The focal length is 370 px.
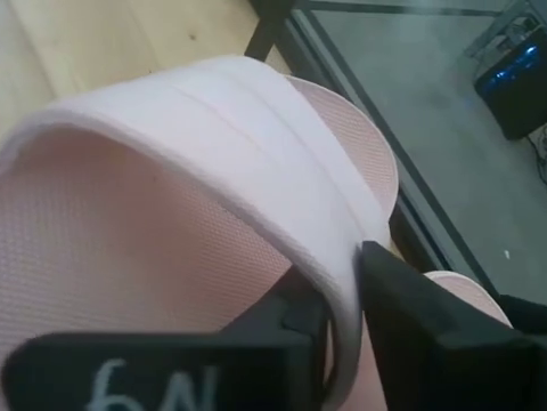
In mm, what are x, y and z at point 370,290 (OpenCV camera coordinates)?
(24, 21, 89)

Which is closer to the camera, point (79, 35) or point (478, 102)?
point (79, 35)

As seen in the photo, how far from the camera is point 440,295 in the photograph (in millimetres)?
72

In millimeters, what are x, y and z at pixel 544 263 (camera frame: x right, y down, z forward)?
(1405, 300, 1796)

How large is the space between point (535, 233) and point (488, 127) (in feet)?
2.26

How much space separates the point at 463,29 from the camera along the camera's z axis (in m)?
2.61

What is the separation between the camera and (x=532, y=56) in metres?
1.97

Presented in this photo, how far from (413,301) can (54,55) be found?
0.23 metres

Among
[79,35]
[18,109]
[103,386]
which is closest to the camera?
[103,386]

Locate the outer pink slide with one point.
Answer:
(173, 194)

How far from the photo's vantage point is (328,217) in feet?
0.33

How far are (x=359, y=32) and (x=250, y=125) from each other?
2142 millimetres

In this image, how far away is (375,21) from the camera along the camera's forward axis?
210.7 centimetres

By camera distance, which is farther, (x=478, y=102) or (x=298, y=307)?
(x=478, y=102)

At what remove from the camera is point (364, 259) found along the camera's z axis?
0.10m

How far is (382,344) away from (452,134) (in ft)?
6.96

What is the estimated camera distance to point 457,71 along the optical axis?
2.27 metres

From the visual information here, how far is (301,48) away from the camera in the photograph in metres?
0.29
